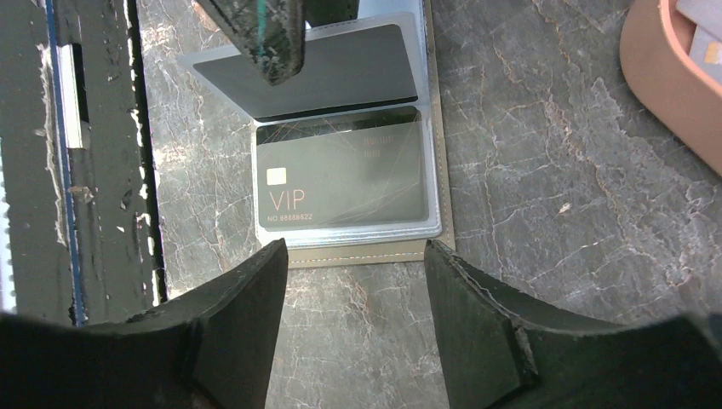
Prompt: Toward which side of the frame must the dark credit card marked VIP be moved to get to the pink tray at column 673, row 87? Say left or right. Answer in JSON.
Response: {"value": "right"}

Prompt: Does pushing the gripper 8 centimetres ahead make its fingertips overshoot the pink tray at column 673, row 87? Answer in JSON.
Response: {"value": true}

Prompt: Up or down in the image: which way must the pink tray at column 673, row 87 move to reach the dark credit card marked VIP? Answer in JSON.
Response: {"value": "down"}

